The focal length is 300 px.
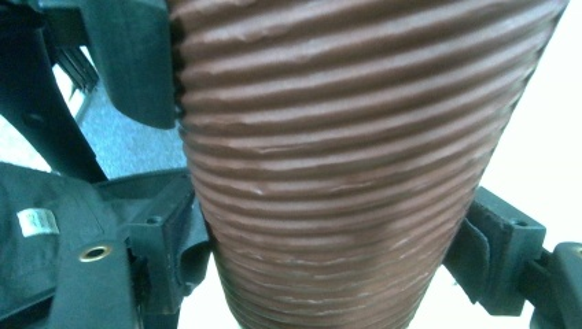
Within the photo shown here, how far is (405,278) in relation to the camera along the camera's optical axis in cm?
6.7

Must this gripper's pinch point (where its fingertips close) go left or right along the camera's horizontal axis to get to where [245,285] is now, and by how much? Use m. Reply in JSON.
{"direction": "left", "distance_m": 0.020}

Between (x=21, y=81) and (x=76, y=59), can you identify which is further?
(x=76, y=59)

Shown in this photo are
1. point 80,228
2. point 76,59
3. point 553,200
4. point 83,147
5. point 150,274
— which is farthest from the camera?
point 76,59

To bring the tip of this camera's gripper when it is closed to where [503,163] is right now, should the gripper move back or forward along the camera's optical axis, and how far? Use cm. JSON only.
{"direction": "forward", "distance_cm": 8.9}

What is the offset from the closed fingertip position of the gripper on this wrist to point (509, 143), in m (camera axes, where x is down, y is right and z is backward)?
(-0.022, 0.148, -0.099)

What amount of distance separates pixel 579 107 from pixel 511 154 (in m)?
0.079

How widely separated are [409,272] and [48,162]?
468 millimetres

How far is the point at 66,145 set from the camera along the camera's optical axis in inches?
14.85

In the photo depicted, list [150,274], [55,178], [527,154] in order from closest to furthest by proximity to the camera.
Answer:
[150,274] → [527,154] → [55,178]

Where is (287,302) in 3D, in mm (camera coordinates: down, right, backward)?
(32, -1, -69)

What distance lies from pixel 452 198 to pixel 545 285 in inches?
1.17

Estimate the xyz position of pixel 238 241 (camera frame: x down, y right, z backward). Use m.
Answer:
(0.017, -0.011, -0.065)

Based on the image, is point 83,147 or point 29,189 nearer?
point 29,189

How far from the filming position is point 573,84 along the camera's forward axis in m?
0.241

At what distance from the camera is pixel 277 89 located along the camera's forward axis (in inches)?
1.77

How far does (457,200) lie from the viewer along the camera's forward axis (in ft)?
0.197

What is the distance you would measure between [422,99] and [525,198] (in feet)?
0.630

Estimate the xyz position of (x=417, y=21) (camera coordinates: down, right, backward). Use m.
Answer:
(-0.019, 0.017, -0.039)

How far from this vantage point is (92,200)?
310mm

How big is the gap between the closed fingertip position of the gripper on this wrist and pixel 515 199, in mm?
151

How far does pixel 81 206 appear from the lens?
0.302 m

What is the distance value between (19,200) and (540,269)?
383 mm

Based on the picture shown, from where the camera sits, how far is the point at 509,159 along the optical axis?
20.3 cm

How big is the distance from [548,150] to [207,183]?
0.243m

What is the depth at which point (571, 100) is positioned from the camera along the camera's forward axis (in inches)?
9.10

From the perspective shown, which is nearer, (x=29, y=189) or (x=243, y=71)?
(x=243, y=71)
